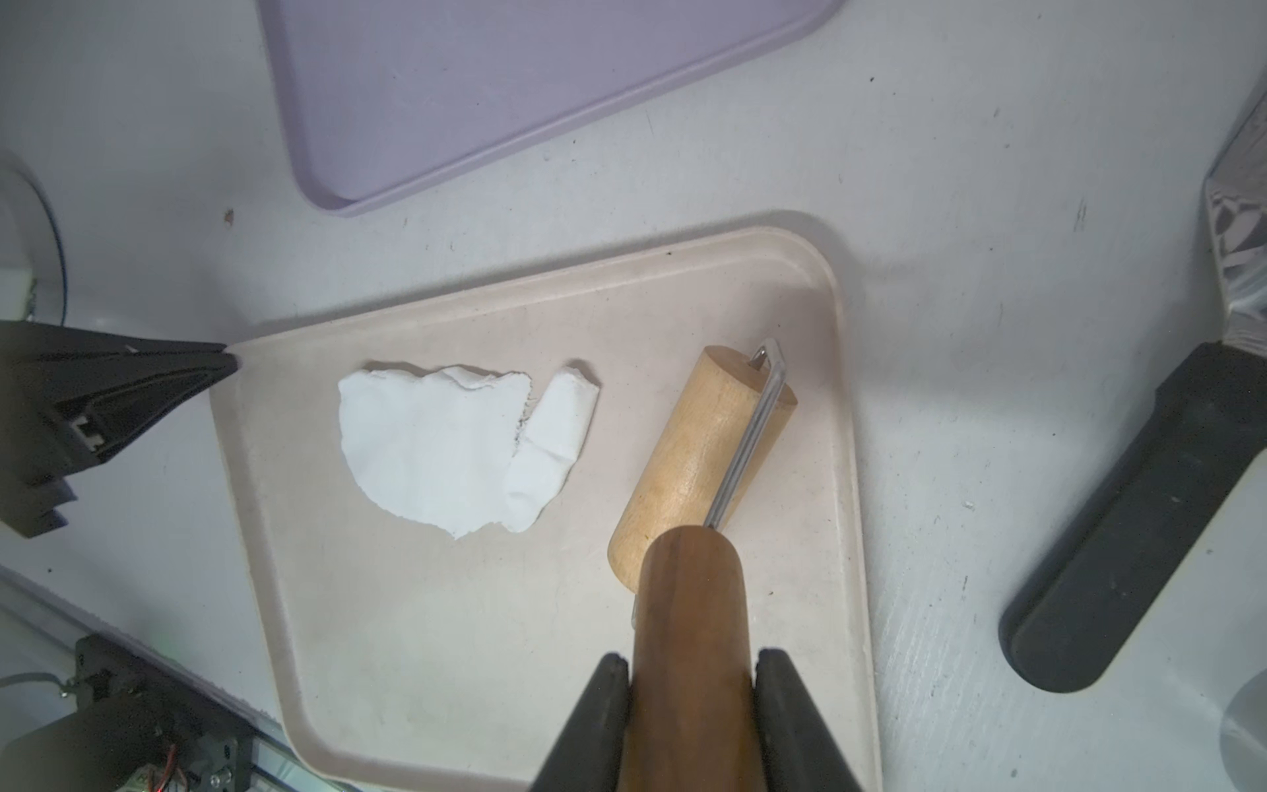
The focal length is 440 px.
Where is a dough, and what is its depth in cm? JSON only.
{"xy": [453, 453], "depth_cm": 25.1}
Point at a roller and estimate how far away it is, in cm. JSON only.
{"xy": [699, 459], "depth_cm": 15.5}
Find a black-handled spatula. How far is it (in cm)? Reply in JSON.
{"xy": [1131, 549], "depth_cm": 15.7}
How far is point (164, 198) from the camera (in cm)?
29.4
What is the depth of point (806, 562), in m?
0.203
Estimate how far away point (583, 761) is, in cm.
6.2
